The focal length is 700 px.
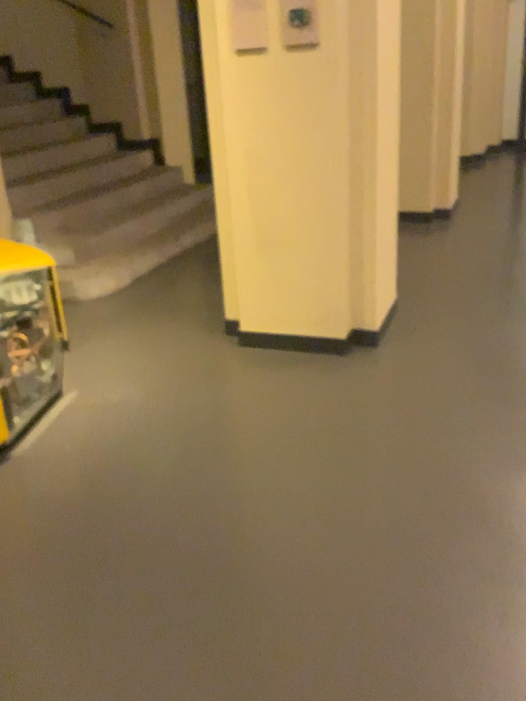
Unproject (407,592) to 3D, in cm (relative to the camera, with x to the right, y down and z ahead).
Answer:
(39, 66, 193)

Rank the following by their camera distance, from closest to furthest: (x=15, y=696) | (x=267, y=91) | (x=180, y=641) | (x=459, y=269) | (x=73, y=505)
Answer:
(x=15, y=696)
(x=180, y=641)
(x=73, y=505)
(x=267, y=91)
(x=459, y=269)

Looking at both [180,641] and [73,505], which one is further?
[73,505]

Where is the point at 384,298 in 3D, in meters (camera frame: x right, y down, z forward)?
(0.60, -0.26, 3.45)

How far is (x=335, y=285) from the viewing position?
326 cm

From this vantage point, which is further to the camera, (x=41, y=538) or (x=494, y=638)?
(x=41, y=538)

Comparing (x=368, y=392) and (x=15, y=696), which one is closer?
(x=15, y=696)

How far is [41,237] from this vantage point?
4.69 metres

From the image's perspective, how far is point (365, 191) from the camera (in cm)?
323

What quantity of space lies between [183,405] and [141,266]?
2.09 meters

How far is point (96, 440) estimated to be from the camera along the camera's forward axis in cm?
280

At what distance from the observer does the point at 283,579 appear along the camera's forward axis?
2.01 metres

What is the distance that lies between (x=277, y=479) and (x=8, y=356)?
4.26 feet

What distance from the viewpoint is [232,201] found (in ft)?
10.9

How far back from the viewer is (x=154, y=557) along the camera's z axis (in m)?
2.14

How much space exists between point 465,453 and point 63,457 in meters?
1.51

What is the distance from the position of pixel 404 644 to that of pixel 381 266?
2.00 meters

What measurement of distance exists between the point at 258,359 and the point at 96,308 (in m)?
1.31

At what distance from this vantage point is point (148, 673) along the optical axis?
68.3 inches

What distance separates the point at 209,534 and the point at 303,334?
1.41 meters

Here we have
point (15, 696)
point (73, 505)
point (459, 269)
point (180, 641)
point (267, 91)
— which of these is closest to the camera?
point (15, 696)

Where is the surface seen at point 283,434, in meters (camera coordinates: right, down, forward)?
(0.08, 0.33, 2.77)

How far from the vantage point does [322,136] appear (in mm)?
3004
